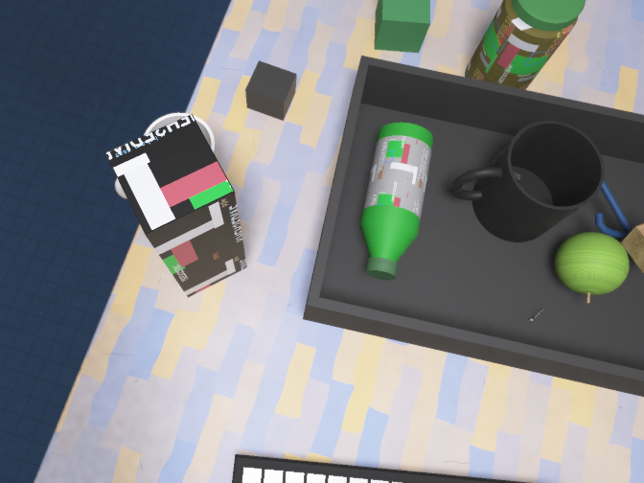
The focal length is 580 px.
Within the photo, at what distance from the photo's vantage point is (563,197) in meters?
0.602

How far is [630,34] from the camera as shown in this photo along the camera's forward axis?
708 mm

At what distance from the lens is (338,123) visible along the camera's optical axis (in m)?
0.642

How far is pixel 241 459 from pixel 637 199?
0.492 m

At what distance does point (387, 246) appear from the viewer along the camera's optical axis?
0.552 meters

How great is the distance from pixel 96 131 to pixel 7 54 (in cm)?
33.9

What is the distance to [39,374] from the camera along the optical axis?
1253 mm

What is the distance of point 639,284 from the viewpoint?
2.004 feet

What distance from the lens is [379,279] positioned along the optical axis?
1.933 ft

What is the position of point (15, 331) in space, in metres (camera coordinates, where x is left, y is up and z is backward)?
(0.695, -0.203, -1.276)

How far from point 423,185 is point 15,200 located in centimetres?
115.7

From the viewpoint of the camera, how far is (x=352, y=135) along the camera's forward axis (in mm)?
554

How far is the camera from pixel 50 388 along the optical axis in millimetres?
1246

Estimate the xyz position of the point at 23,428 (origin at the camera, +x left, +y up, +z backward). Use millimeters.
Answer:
(646, -405, -1217)

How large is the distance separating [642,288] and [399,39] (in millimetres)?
369

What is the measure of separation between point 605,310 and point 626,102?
249mm

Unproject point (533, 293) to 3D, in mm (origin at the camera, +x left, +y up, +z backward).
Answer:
(-214, -53, -598)
